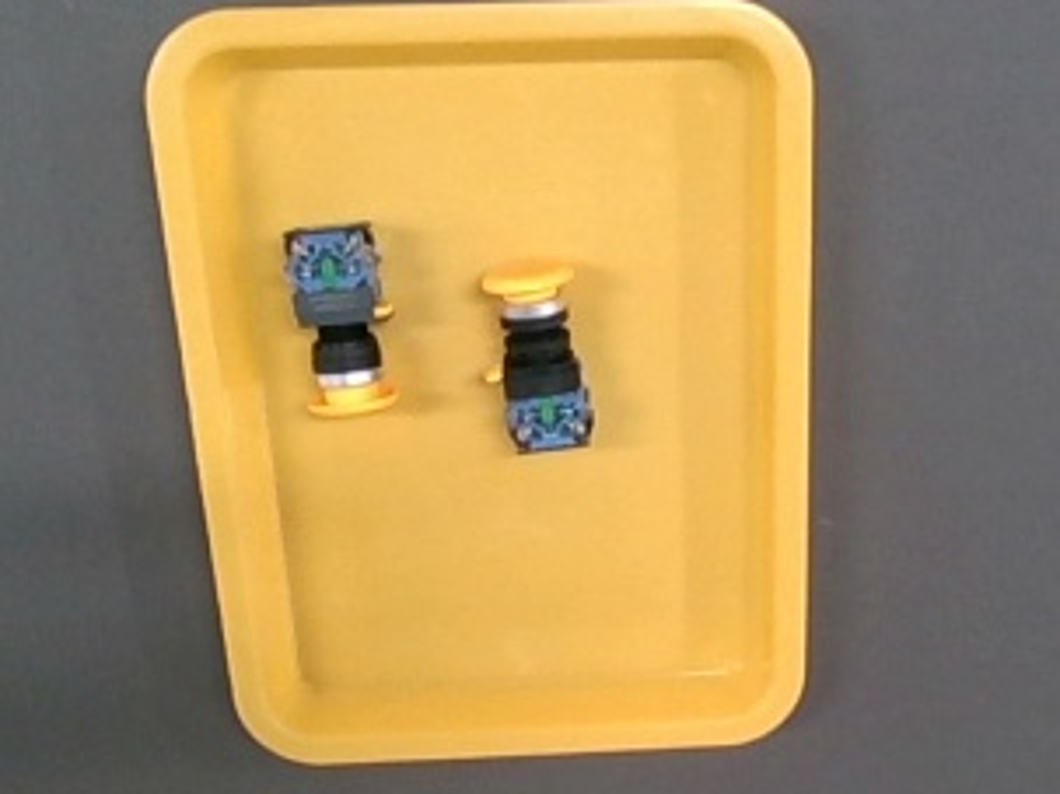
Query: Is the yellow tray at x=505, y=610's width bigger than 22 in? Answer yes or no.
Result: no
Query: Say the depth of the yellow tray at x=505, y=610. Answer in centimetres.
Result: 64.3
